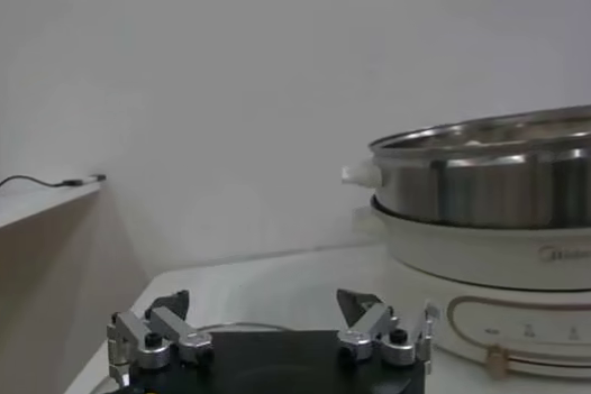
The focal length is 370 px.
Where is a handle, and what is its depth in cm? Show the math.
Pixel: (362, 175)
Edge pixels: (342, 173), (381, 173)
Apparent size = 381 - 342 = 39 px
Physical size ≈ 4.5 cm
Depth = focal length * physical size / apparent size = 370 * 4.5 / 39 = 42.7 cm
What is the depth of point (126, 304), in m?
0.825
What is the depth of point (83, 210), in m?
0.787
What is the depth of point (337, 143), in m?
0.699
